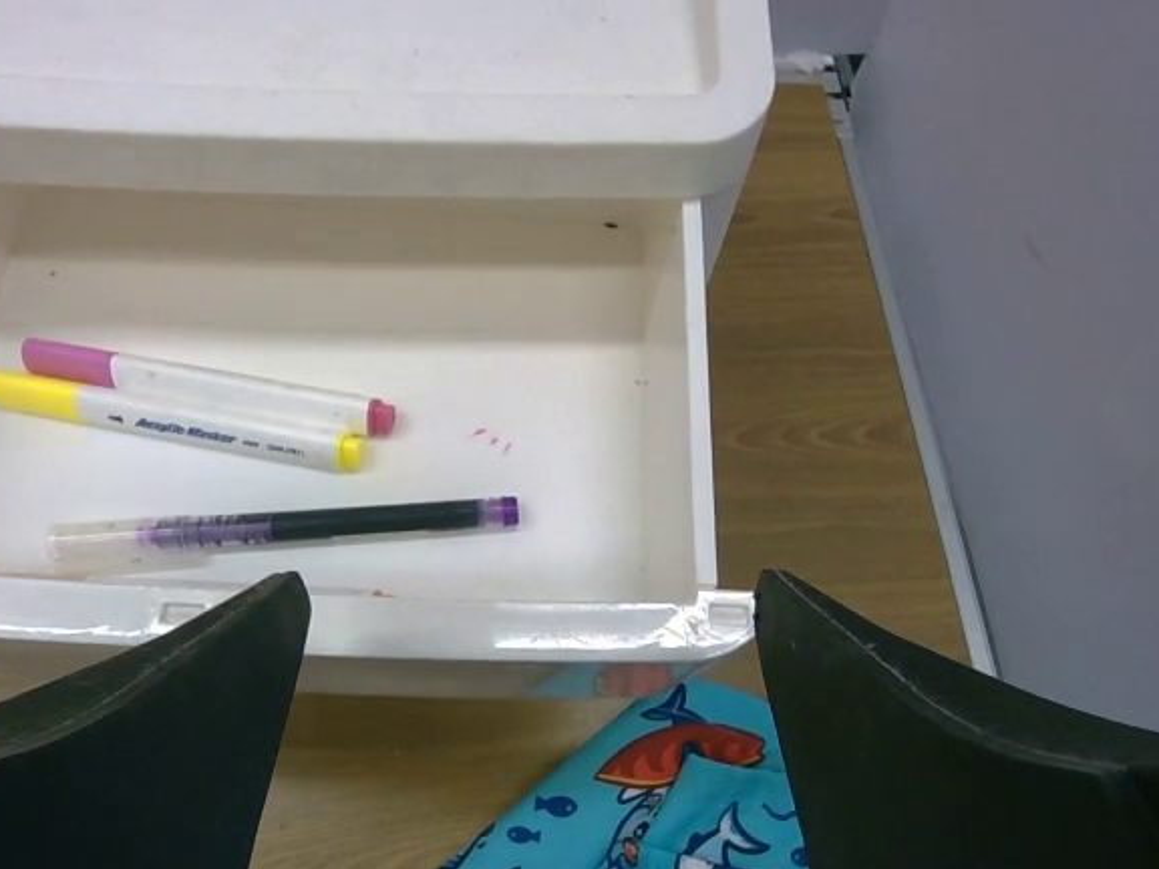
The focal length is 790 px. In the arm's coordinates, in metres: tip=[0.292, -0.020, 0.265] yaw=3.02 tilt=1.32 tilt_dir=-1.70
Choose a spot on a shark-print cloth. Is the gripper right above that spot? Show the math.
Shark-print cloth: pixel (654, 853)
Spot straight below the gripper: (524, 634)
Error right in the image ~ 0.061 m
Error up in the image ~ -0.041 m
Image right, in the arm's axes = (cos(yaw), sin(yaw)) = (cos(3.02), sin(3.02)) = (-0.993, 0.121)
Image up, in the arm's axes = (-sin(yaw), cos(yaw)) = (-0.121, -0.993)
Move = error right * image right + error up * image up = 0.061 * (-0.993, 0.121) + (-0.041) * (-0.121, -0.993) = (-0.056, 0.048) m
New position = tip + move = (0.292, -0.020) + (-0.056, 0.048) = (0.236, 0.028) m
Distance to move = sqrt((-0.056)**2 + 0.048**2) = 0.074 m
Lined up (within 0.02 m)? 0.074 >= 0.02, so no
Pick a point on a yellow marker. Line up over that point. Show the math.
Yellow marker: pixel (194, 423)
Spot straight below the gripper: (524, 634)
Error right in the image ~ -0.106 m
Error up in the image ~ 0.082 m
Image right, in the arm's axes = (cos(yaw), sin(yaw)) = (cos(3.02), sin(3.02)) = (-0.993, 0.121)
Image up, in the arm's axes = (-sin(yaw), cos(yaw)) = (-0.121, -0.993)
Move = error right * image right + error up * image up = -0.106 * (-0.993, 0.121) + 0.082 * (-0.121, -0.993) = (0.095, -0.094) m
New position = tip + move = (0.292, -0.020) + (0.095, -0.094) = (0.387, -0.114) m
Distance to move = sqrt(0.095**2 + (-0.094)**2) = 0.134 m
Already lined up (within 0.02 m)? 0.134 >= 0.02, so no
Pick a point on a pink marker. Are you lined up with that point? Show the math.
Pink marker: pixel (59, 361)
Spot straight below the gripper: (524, 634)
Error right in the image ~ -0.151 m
Error up in the image ~ 0.101 m
Image right, in the arm's axes = (cos(yaw), sin(yaw)) = (cos(3.02), sin(3.02)) = (-0.993, 0.121)
Image up, in the arm's axes = (-sin(yaw), cos(yaw)) = (-0.121, -0.993)
Move = error right * image right + error up * image up = -0.151 * (-0.993, 0.121) + 0.101 * (-0.121, -0.993) = (0.138, -0.119) m
New position = tip + move = (0.292, -0.020) + (0.138, -0.119) = (0.430, -0.139) m
Distance to move = sqrt(0.138**2 + (-0.119)**2) = 0.182 m
Lined up (within 0.02 m)? 0.182 >= 0.02, so no
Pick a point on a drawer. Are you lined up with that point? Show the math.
Drawer: pixel (528, 330)
Spot straight below the gripper: (524, 634)
Error right in the image ~ 0.001 m
Error up in the image ~ 0.125 m
Image right, in the arm's axes = (cos(yaw), sin(yaw)) = (cos(3.02), sin(3.02)) = (-0.993, 0.121)
Image up, in the arm's axes = (-sin(yaw), cos(yaw)) = (-0.121, -0.993)
Move = error right * image right + error up * image up = 0.001 * (-0.993, 0.121) + 0.125 * (-0.121, -0.993) = (-0.016, -0.124) m
New position = tip + move = (0.292, -0.020) + (-0.016, -0.124) = (0.276, -0.144) m
Distance to move = sqrt((-0.016)**2 + (-0.124)**2) = 0.125 m
Lined up (within 0.02 m)? 0.125 >= 0.02, so no
